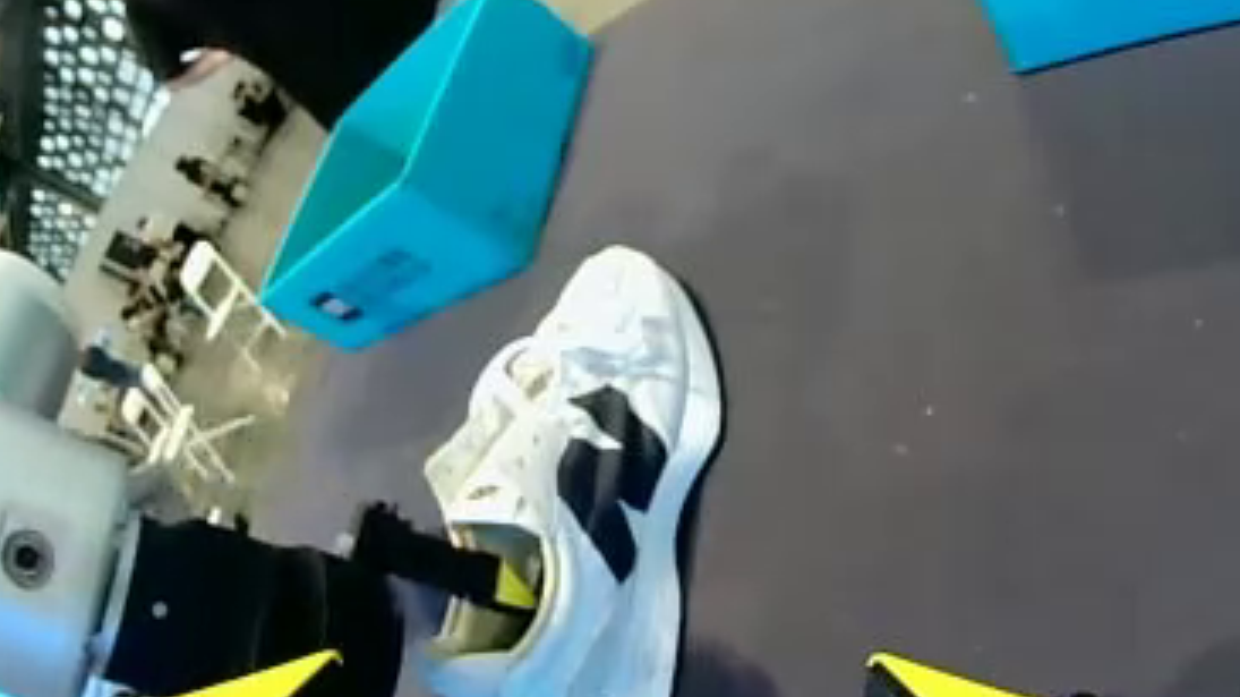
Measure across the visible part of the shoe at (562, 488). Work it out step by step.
Actual size ≈ 13.1 cm
Edge pixels: (430, 464), (680, 510)
Size in pixels = sqrt((680 - 430)^2 + (510 - 464)^2) = 254 px
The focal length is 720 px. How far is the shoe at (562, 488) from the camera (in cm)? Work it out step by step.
Distance = focal length * actual size / size in pixels = 720 * 13.1 / 254 = 37.1 cm
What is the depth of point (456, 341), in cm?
65.1
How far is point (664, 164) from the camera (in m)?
0.524
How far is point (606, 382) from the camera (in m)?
0.372
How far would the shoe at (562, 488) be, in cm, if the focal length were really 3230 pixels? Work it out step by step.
Distance = focal length * actual size / size in pixels = 3230 * 13.1 / 254 = 166.6 cm
